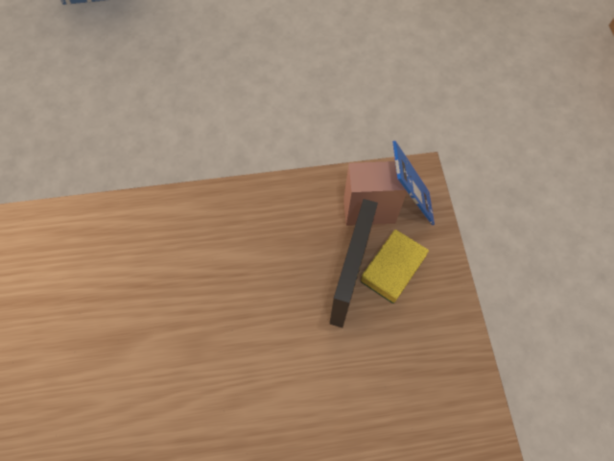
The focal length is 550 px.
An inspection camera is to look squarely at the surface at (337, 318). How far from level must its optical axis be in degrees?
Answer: 0 deg
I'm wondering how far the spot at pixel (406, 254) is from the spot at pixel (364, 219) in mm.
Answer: 137 millimetres
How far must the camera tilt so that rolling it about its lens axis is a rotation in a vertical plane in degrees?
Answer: 66 deg
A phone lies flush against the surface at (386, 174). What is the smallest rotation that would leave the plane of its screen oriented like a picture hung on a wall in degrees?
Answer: 90 deg
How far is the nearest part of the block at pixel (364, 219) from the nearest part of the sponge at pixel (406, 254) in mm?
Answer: 7 millimetres
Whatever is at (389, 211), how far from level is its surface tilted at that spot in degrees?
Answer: 90 deg
